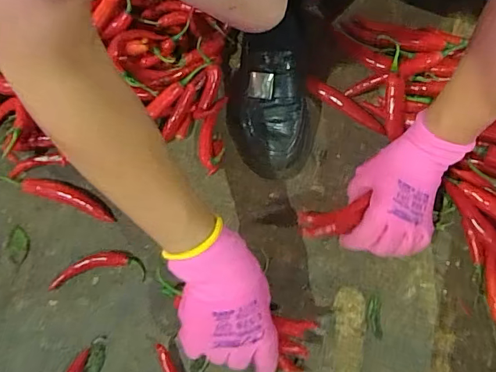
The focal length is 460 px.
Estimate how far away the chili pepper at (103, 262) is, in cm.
52.5
